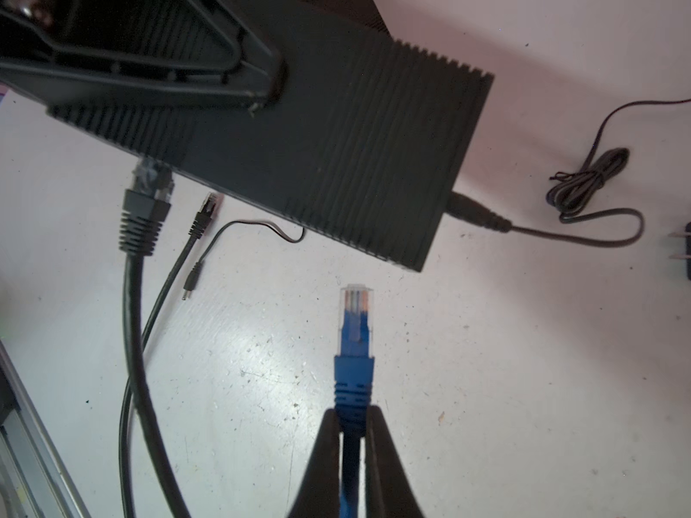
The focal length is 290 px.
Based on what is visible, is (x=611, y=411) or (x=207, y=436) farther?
(x=207, y=436)

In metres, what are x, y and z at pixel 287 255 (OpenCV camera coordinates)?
(-0.051, -0.003, 0.259)

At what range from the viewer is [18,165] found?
1.300ft

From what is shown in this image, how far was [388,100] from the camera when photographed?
96 millimetres

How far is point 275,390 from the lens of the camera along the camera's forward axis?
9.63 inches

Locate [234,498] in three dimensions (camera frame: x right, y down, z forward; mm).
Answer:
(-91, 185, 242)

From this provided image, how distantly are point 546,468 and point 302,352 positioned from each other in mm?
182

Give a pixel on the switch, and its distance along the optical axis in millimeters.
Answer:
(332, 148), 97 millimeters

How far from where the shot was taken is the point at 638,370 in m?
0.18

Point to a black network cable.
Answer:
(143, 215)

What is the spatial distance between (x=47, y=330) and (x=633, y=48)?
0.60 meters

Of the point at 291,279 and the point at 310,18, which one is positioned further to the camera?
the point at 291,279

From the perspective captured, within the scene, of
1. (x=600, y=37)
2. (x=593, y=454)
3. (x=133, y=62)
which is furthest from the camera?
(x=600, y=37)

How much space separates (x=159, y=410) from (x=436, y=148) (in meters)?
0.32

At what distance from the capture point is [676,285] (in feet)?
0.58

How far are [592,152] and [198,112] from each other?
24.5cm

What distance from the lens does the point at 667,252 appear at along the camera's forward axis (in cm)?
18.1

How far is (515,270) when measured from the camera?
20.5 cm

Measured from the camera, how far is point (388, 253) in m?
0.10
